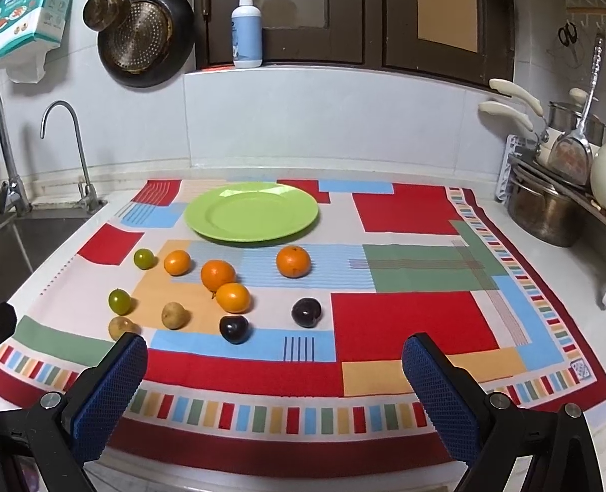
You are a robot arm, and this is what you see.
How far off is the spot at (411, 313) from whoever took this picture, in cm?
About 33.3 centimetres
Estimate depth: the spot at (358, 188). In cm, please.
About 62.3 centimetres
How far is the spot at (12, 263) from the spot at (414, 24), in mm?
About 995 millimetres
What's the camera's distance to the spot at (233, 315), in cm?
About 29.0 centimetres
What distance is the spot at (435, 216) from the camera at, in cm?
About 54.8 centimetres
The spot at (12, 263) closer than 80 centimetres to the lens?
Yes
